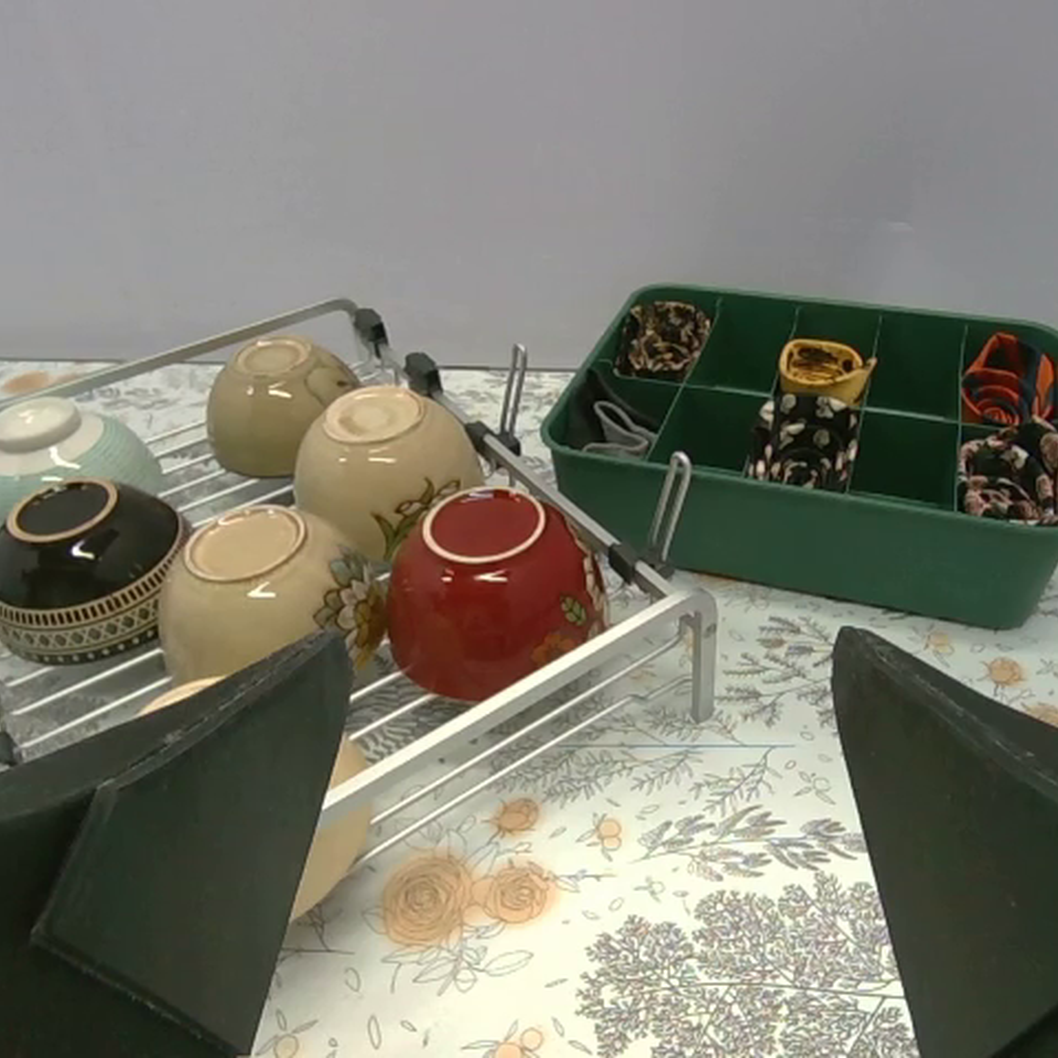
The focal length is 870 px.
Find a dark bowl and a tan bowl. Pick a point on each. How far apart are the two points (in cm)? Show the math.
Dark bowl: at (82, 552), depth ≈ 43.0 cm
Tan bowl: at (283, 380), depth ≈ 55.5 cm
Offset in the image plane ≈ 12.2 cm
Depth offset = 55.5 - 43.0 = 12.5 cm
Straight-line distance = sqrt(offset in the image plane^2 + depth offset^2) = sqrt(12.2^2 + 12.5^2) = 17.5 cm
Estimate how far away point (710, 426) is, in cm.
58.8
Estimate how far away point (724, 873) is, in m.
0.391
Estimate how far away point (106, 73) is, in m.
0.665
